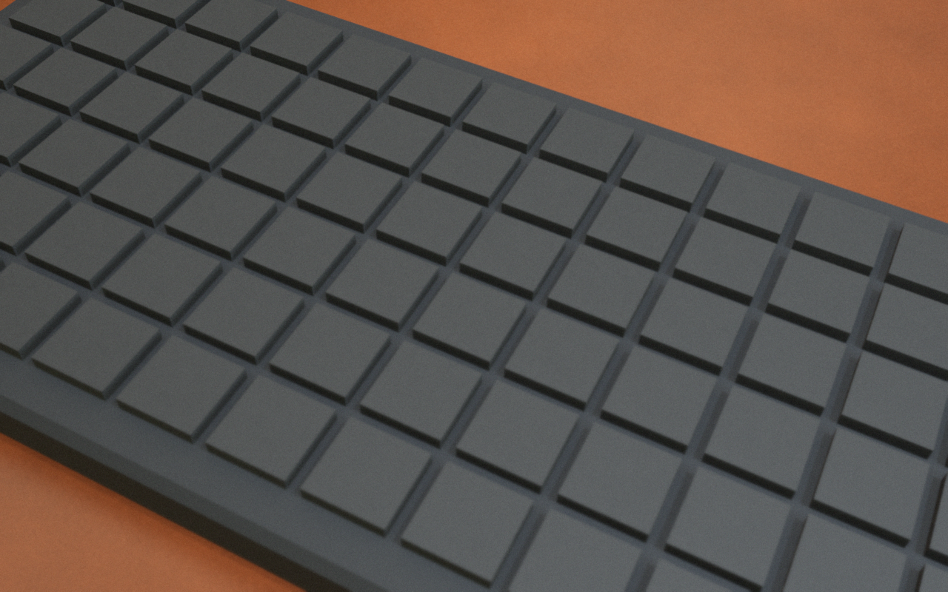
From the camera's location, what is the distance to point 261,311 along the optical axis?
0.194 m

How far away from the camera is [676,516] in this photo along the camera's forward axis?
0.172m

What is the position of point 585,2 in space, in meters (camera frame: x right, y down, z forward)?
(0.031, -0.083, 0.292)

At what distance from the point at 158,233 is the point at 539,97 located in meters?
0.092

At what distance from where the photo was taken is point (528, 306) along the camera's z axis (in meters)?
0.201

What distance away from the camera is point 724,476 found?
0.178 m

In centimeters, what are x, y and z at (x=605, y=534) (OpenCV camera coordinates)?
(2.1, 3.8, 16.7)

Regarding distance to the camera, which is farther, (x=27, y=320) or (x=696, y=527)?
(x=27, y=320)

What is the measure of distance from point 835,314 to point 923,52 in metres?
0.121

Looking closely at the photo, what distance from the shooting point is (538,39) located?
0.919ft

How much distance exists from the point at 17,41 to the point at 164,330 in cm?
9.8

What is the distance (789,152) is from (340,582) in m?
0.155

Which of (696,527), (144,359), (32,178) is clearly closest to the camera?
(696,527)

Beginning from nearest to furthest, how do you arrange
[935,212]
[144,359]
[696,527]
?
[696,527]
[144,359]
[935,212]

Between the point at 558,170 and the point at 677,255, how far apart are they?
32 mm

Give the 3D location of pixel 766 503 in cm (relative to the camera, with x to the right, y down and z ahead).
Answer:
(4.8, 3.4, 17.1)

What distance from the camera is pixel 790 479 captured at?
17.4cm

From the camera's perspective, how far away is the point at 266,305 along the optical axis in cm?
19.5

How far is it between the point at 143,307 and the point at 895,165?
0.581 ft

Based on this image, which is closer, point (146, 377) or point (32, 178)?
point (146, 377)

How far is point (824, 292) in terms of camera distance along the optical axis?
7.93 inches

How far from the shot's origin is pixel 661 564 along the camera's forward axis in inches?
6.44
